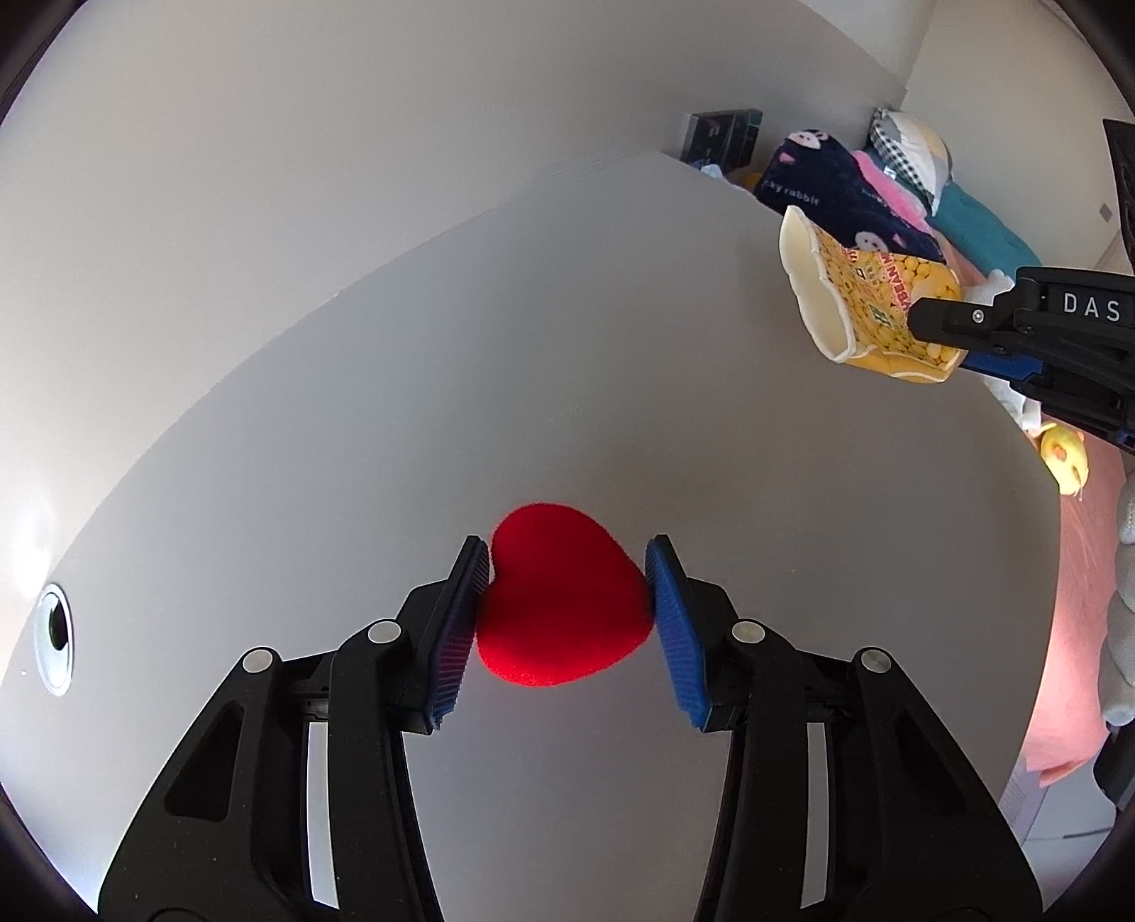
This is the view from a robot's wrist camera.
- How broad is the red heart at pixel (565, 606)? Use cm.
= 4.2
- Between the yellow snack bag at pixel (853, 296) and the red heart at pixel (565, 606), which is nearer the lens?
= red heart
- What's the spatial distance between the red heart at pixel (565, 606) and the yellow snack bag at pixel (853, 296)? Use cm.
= 15.4
